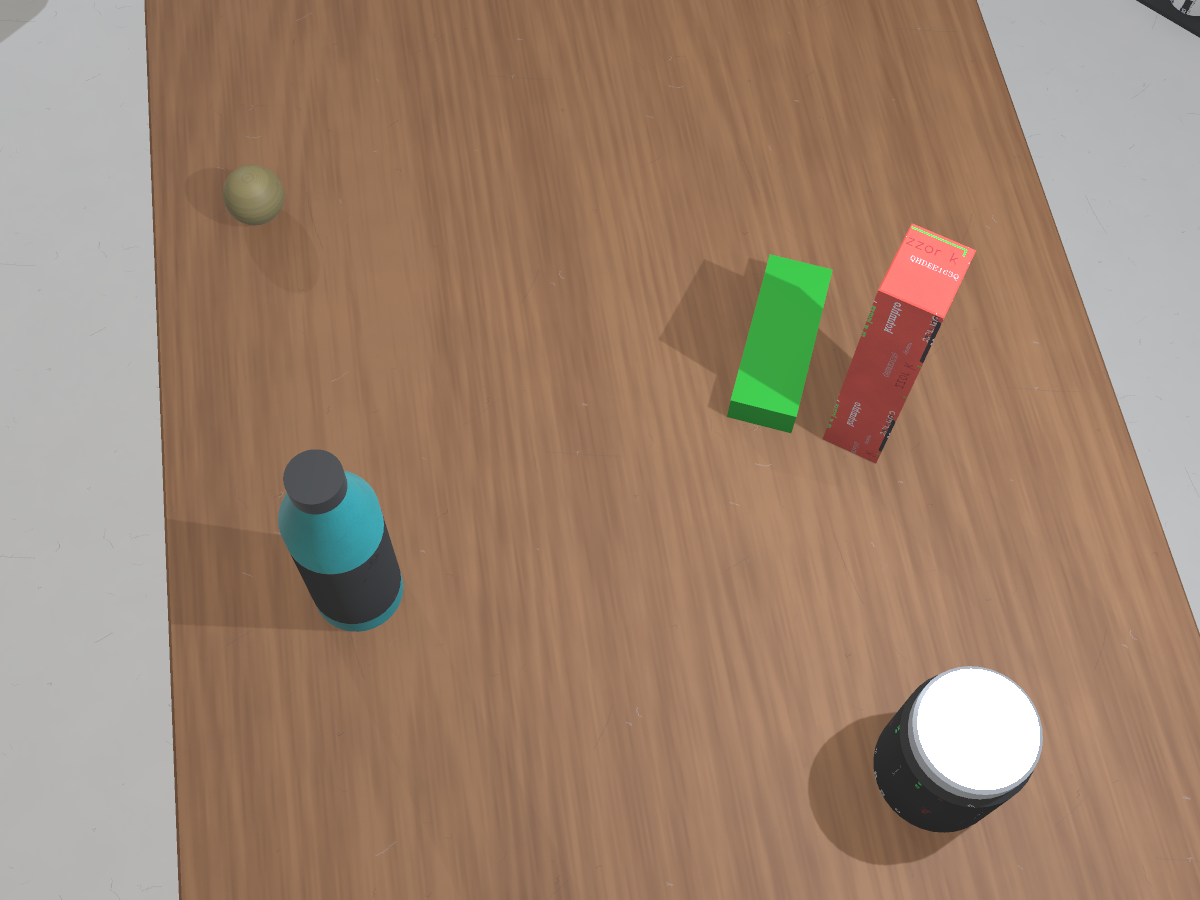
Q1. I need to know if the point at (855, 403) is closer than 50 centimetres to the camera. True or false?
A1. False.

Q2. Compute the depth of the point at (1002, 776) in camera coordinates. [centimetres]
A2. Approx. 72.4 centimetres.

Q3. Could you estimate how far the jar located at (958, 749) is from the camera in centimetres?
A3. Approx. 72.9 centimetres.

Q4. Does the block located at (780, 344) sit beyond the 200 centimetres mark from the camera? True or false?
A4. False.

